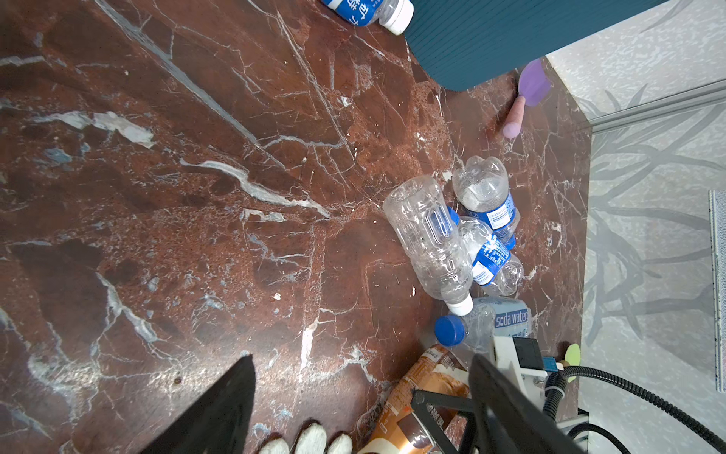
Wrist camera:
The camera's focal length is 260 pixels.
In pixel coordinates where y counts downward from the top row, which of the blue label at [359, 17] or the blue-labelled bottle at [480, 178] has the smaller y value? -> the blue label
Compared with the right side of the image, does the left side show more or less of the blue-labelled bottle at [480, 178]? -> less
Is the blue-labelled bottle at [480, 178] lost if only the right half of the frame is kept? -> no
Taking rightward in the camera view as positive, is the sideways position of the white cap at [399, 21] minus that of the gripper negative or positive? -> positive
